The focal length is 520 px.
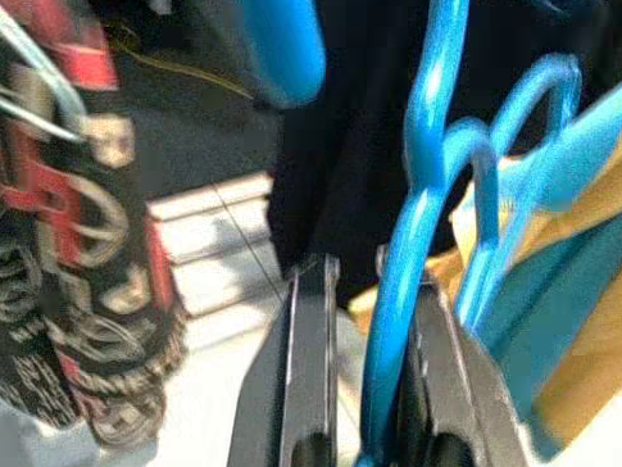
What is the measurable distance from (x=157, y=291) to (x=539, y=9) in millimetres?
411

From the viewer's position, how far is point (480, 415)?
0.228 ft

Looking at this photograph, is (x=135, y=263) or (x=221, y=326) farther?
(x=221, y=326)

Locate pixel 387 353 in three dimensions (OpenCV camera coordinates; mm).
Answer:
(12, 18, 80)

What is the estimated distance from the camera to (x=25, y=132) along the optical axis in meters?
0.274

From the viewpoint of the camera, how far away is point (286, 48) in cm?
6.4

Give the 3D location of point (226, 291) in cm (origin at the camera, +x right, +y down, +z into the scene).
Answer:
(-17.0, 11.6, 105.3)

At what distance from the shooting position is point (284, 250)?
0.978 metres

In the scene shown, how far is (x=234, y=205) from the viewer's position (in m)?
1.176

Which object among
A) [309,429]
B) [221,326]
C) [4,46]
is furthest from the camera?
[221,326]

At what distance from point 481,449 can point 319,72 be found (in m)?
0.053

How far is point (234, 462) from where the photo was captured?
6.8 centimetres

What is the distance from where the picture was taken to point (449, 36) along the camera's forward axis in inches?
3.20

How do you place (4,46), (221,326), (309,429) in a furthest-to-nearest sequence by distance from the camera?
(221,326)
(4,46)
(309,429)

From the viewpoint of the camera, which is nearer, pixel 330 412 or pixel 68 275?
pixel 330 412

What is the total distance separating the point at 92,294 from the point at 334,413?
0.295 metres

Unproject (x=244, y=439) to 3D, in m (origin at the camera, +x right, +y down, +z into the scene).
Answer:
(-0.009, 0.027, 0.070)

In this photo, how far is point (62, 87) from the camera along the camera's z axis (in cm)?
24.9

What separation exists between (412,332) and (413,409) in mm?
12

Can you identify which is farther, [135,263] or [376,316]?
[135,263]

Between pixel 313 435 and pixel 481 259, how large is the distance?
0.082 metres

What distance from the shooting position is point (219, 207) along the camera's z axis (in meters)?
1.169
